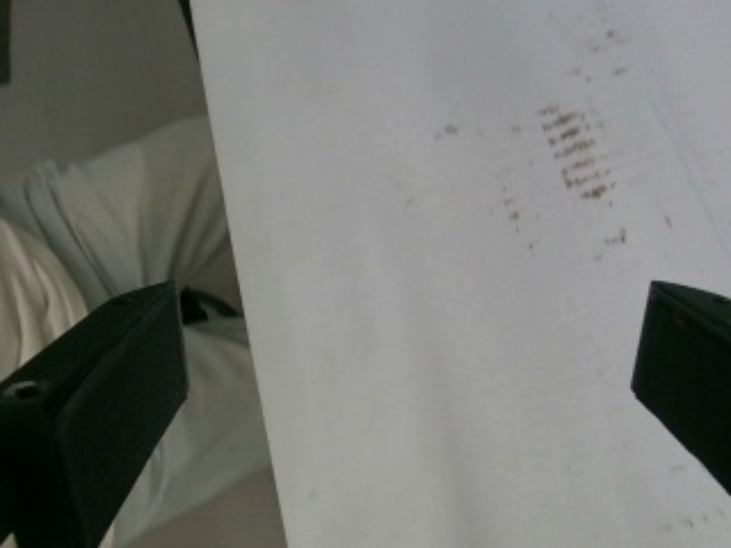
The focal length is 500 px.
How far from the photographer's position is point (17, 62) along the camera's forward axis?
118.4cm

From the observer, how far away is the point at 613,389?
28.8 centimetres

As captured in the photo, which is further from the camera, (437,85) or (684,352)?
(437,85)

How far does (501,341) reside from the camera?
300 mm

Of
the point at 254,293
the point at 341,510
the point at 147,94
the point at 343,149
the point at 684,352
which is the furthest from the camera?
the point at 147,94

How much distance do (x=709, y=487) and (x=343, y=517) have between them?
0.661ft

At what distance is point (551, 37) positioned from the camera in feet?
1.158

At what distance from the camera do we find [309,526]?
0.924ft

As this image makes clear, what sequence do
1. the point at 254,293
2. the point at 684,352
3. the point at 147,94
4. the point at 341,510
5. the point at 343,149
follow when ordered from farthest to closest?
the point at 147,94, the point at 343,149, the point at 254,293, the point at 341,510, the point at 684,352

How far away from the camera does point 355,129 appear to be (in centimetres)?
34.7

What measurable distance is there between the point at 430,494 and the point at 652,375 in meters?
0.218

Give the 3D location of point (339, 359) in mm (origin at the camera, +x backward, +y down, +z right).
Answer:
(-305, 53, -16)

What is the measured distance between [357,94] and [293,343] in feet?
0.593

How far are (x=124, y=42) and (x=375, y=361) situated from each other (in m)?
1.215

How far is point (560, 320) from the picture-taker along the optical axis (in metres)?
0.300

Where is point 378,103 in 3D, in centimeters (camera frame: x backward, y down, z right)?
(-35.0, -12.0, 0.9)

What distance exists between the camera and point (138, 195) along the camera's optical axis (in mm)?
491

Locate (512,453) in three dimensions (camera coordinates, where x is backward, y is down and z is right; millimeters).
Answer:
(-283, 102, 84)

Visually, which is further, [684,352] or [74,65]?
[74,65]

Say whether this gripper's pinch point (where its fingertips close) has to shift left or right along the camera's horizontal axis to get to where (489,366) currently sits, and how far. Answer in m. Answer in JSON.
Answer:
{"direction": "right", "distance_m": 0.066}

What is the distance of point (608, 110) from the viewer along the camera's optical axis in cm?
33.5

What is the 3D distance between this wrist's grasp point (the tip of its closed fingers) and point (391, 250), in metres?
0.210

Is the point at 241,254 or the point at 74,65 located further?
the point at 74,65

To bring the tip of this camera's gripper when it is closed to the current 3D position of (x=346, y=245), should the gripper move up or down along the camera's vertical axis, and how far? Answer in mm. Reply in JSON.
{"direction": "up", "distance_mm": 25}

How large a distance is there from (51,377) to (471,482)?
0.261 metres

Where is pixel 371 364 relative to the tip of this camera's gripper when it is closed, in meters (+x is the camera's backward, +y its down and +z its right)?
(-0.190, 0.048, -0.005)

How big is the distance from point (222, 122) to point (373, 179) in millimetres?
120
